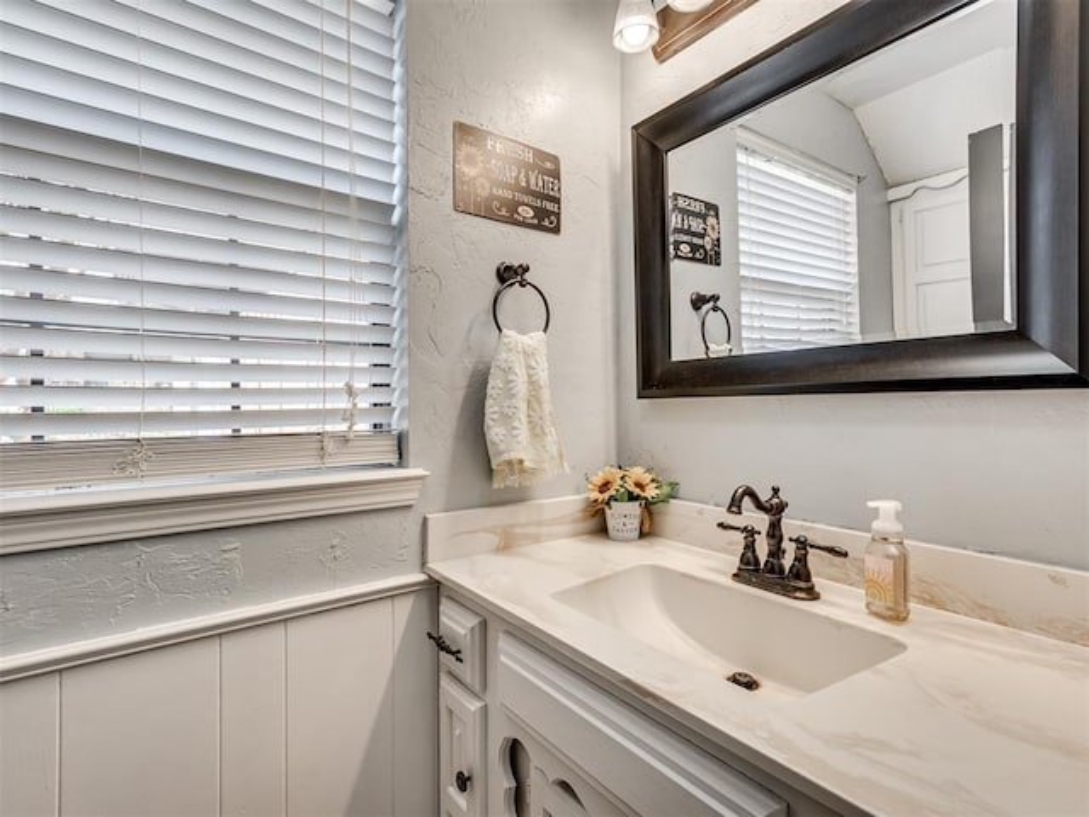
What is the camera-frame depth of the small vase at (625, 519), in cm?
123.0
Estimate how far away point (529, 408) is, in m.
1.106
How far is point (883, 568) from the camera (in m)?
0.768
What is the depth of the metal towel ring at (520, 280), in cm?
117.6
